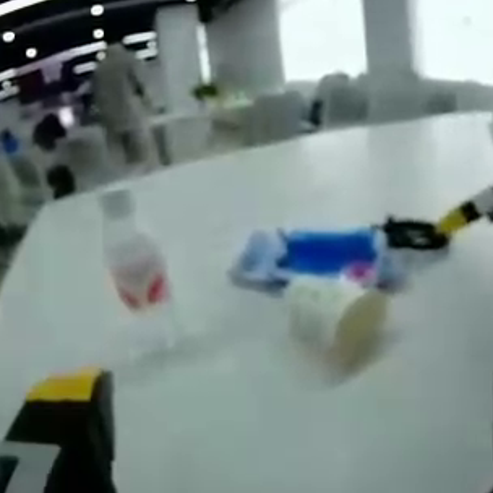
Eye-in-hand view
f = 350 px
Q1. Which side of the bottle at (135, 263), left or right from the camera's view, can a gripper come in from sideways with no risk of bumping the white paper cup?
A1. left

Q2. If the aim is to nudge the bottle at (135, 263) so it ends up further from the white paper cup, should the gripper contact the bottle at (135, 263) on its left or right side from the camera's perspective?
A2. right

